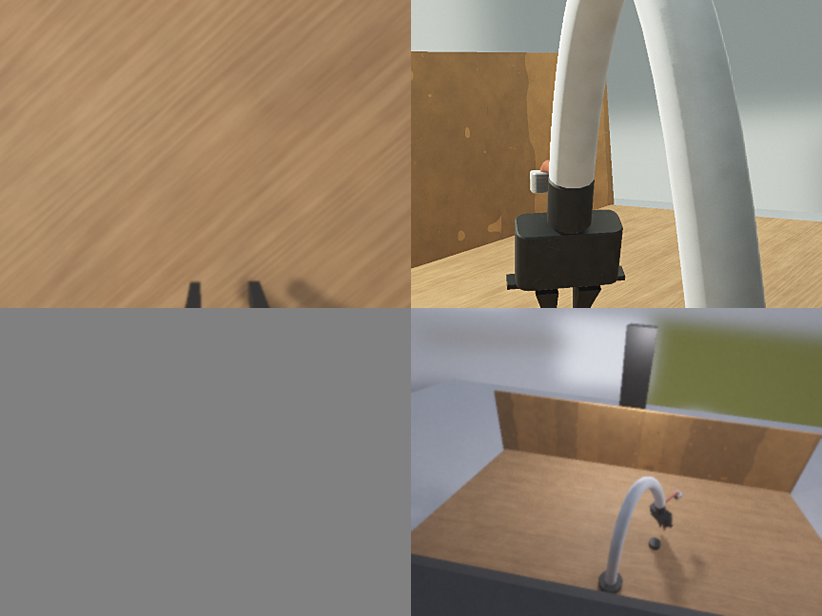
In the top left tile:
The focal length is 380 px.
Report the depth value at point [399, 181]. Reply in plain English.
The distance from the camera to point [399, 181] comes out to 18.3 centimetres.
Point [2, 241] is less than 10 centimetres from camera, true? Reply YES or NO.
NO.
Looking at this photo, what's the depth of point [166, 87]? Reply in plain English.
Point [166, 87] has a depth from the camera of 19.1 centimetres.
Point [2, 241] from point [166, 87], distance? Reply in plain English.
The distance from point [2, 241] to point [166, 87] is 11.7 centimetres.
